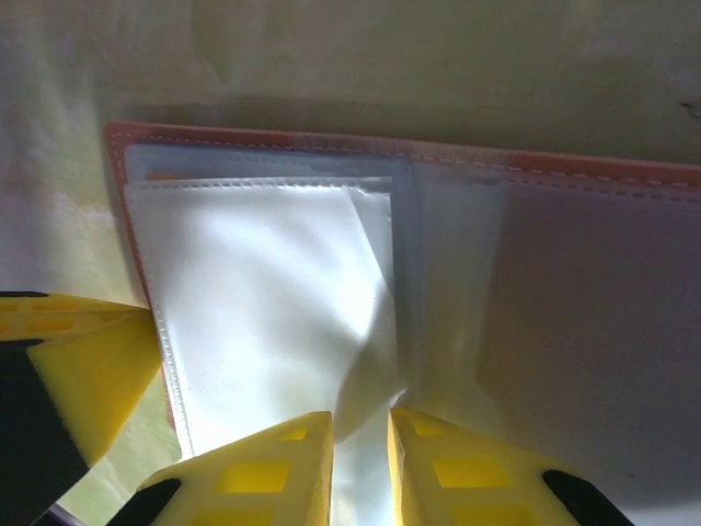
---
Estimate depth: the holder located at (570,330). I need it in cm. about 7.5 cm
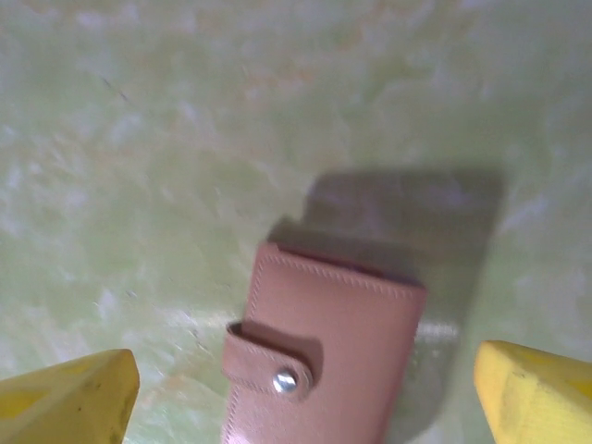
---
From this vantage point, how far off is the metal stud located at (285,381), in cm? about 15.3 cm
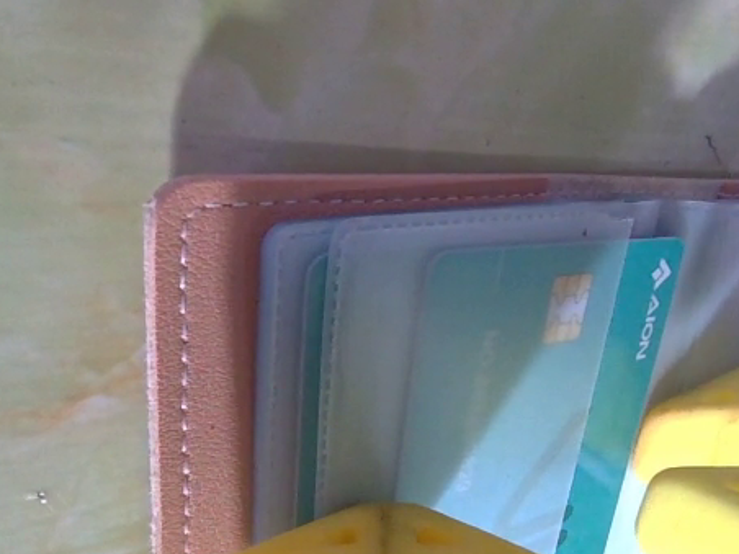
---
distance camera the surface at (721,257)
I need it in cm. about 12.1 cm
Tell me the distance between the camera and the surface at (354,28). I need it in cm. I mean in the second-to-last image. about 15.2 cm
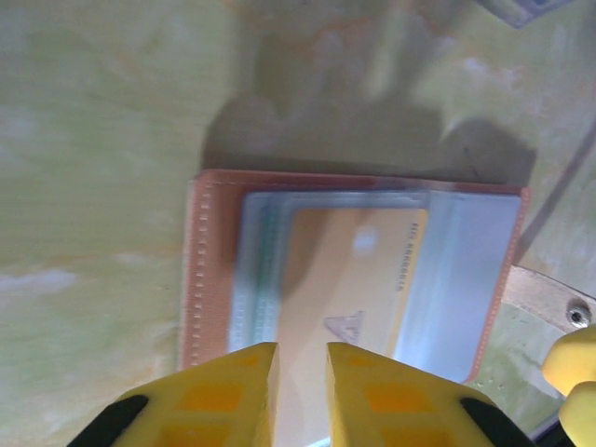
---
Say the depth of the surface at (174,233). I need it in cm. about 9.1 cm
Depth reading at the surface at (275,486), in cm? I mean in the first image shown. about 7.1 cm
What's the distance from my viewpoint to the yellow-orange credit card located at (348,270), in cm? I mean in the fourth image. about 11.1 cm
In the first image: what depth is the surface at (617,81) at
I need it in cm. about 6.2 cm
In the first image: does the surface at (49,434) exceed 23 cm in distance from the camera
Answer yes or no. no
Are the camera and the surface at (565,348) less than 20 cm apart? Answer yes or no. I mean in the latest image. yes
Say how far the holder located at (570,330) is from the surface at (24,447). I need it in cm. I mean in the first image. about 11.9 cm
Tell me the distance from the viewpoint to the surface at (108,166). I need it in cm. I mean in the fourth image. about 7.9 cm
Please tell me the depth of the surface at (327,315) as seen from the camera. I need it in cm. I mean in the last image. about 11.2 cm
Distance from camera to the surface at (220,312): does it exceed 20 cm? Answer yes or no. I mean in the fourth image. no
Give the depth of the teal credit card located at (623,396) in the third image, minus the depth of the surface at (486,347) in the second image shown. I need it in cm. 2.5 cm
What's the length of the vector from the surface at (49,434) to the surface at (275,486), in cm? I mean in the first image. about 6.4 cm
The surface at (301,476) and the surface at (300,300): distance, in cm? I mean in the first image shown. about 4.2 cm
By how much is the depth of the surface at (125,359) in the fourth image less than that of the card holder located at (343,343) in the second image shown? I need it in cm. 5.6 cm
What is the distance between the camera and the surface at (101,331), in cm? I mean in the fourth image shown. about 8.8 cm
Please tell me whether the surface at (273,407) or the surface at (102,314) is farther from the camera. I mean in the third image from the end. the surface at (102,314)
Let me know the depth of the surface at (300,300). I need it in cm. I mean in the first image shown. about 9.8 cm
